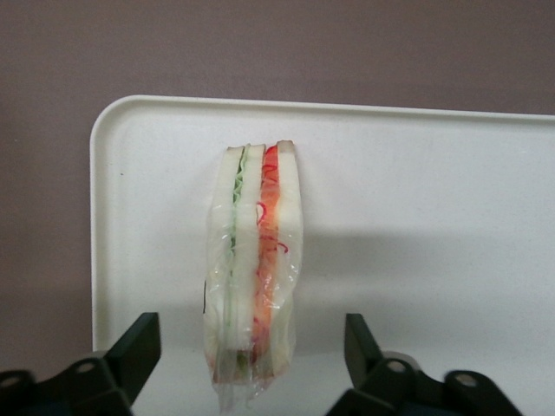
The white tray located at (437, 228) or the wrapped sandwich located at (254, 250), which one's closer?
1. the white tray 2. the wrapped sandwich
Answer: 2
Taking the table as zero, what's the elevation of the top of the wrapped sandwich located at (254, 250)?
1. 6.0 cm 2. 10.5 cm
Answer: 2
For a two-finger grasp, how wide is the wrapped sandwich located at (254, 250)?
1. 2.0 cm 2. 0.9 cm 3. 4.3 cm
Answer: 3
